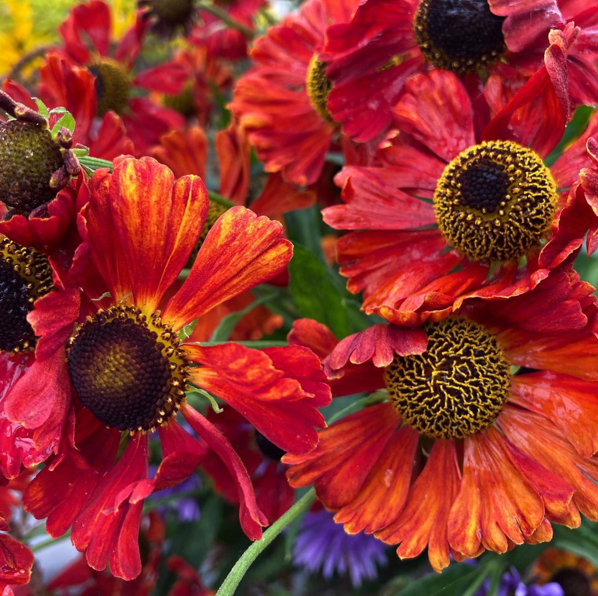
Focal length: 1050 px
- the red helenium flower at 155,360_width: 6.1 cm
- the red helenium flower at 155,360 vs the green leaf at 317,292 farther: the green leaf
